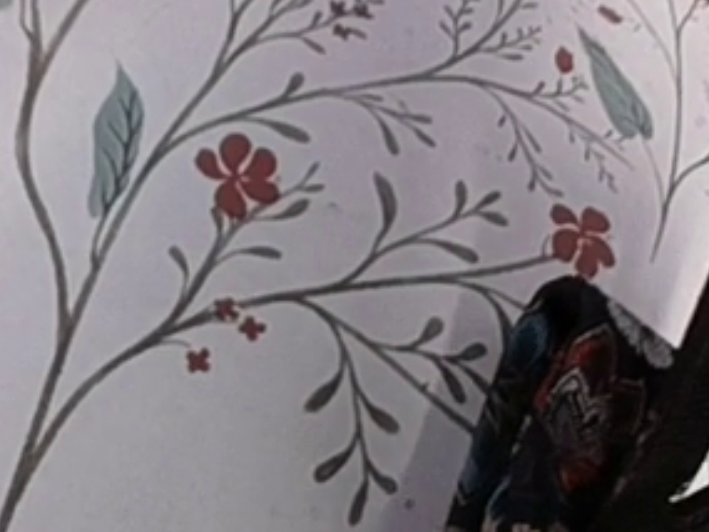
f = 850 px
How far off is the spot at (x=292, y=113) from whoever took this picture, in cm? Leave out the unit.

15.6

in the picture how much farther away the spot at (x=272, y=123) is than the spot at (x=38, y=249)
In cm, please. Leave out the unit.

2.8

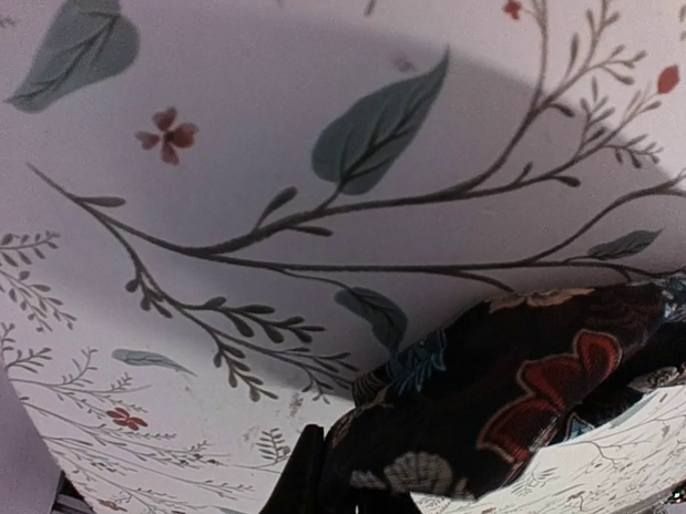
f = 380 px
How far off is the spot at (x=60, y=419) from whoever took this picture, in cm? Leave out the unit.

11.2

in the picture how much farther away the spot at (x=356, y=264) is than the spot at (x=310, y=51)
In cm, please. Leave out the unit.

2.4

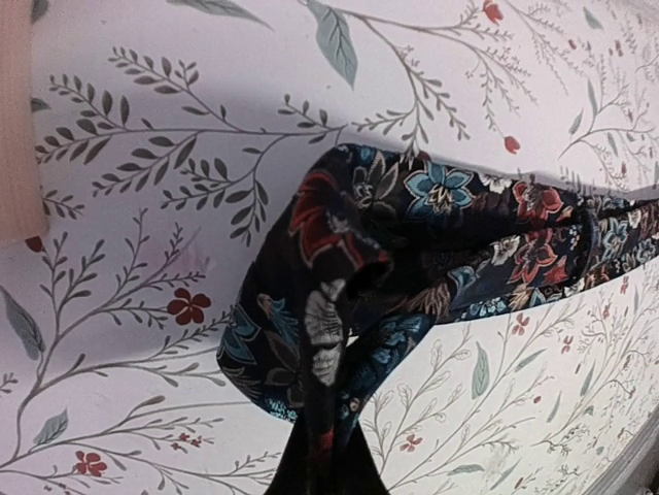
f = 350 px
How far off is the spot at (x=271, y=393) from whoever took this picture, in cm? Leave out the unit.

10.7

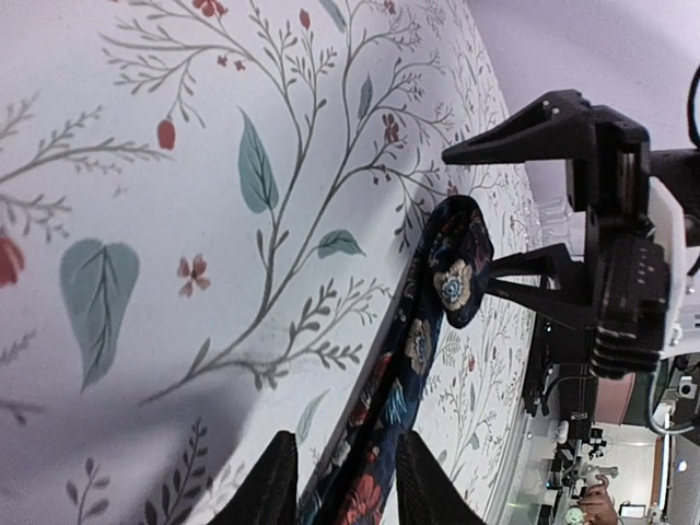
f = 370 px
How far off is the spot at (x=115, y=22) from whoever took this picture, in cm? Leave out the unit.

7.2

